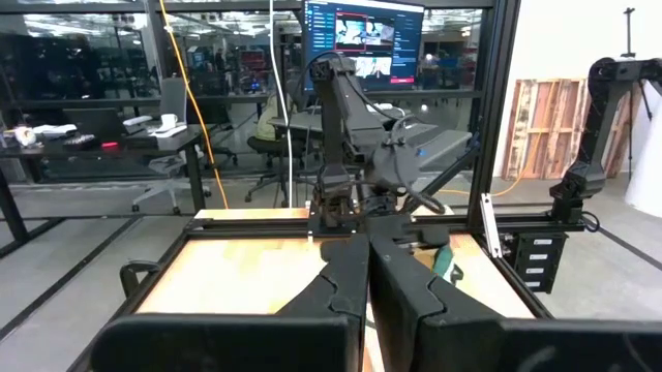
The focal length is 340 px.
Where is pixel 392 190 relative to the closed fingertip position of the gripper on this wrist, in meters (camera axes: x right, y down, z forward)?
(0.075, -0.017, 0.380)

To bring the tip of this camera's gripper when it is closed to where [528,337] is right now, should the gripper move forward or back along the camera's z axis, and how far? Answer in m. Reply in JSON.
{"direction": "back", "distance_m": 0.075}

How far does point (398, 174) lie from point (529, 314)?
0.37m

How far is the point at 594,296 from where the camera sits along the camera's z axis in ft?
6.02

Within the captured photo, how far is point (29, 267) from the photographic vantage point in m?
2.19

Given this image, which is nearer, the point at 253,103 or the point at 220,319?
the point at 220,319

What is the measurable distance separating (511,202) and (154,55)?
3.65m

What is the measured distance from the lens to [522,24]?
2.95 meters

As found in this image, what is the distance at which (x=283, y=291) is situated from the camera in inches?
25.78

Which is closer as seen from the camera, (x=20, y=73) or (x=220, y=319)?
(x=220, y=319)

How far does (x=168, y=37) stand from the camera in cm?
320.7

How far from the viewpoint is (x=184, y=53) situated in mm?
3380

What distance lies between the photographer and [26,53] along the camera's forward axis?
3.27 metres

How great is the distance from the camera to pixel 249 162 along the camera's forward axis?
3639 millimetres

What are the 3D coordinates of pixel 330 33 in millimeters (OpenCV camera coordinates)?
(-13, -564, 1207)

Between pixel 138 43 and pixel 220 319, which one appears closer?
pixel 220 319

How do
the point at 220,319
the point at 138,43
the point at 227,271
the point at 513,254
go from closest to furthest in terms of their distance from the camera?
the point at 220,319
the point at 227,271
the point at 513,254
the point at 138,43

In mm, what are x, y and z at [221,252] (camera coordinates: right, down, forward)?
(-263, 149, 782)

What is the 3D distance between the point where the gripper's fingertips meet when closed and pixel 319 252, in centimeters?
68.7

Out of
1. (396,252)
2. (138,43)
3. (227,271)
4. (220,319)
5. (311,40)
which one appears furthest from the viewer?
(138,43)

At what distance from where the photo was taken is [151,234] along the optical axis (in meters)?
2.58

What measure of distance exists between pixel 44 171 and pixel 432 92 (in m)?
4.14

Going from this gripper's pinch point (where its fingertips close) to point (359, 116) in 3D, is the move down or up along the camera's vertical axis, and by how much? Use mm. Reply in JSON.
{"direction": "up", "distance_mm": 152}

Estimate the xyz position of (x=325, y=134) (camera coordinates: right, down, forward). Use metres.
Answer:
(-0.020, -0.122, 0.752)

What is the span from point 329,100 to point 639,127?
3.77 meters

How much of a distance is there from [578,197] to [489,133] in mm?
294

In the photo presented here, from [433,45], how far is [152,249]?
122.73 inches
